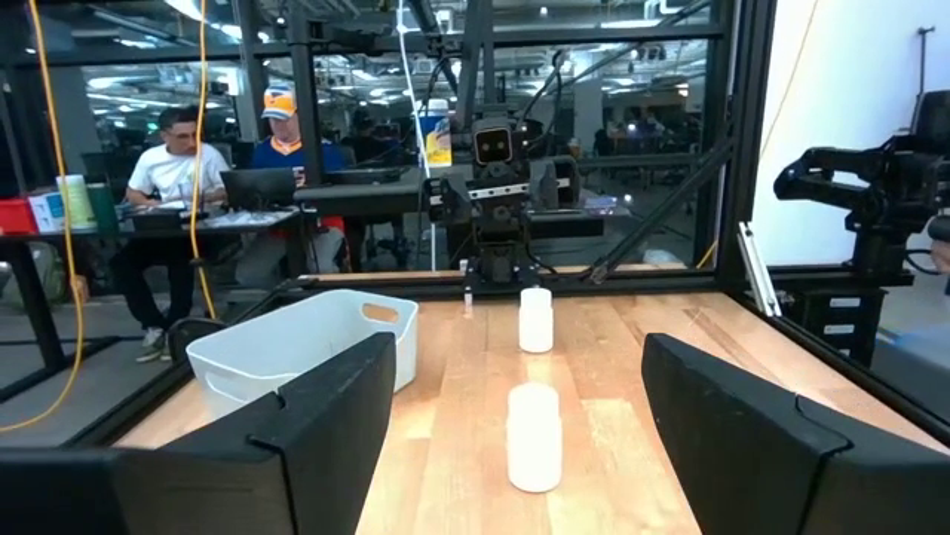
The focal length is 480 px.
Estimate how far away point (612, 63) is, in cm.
303.7
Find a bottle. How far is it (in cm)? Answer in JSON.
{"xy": [536, 440], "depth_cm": 33.8}
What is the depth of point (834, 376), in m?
0.495
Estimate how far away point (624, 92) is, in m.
3.081
